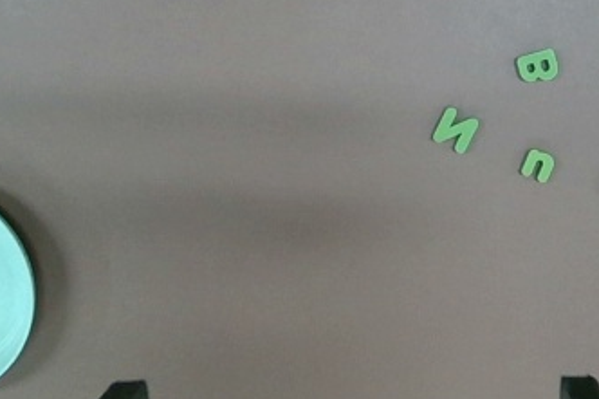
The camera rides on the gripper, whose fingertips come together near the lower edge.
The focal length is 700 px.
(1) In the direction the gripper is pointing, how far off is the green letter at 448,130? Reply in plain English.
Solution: Looking down the gripper's axis, the fingertips are behind the green letter at 448,130 by 0.426 m.
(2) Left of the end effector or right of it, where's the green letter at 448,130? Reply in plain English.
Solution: Compared with the jaws, the green letter at 448,130 is off to the right.
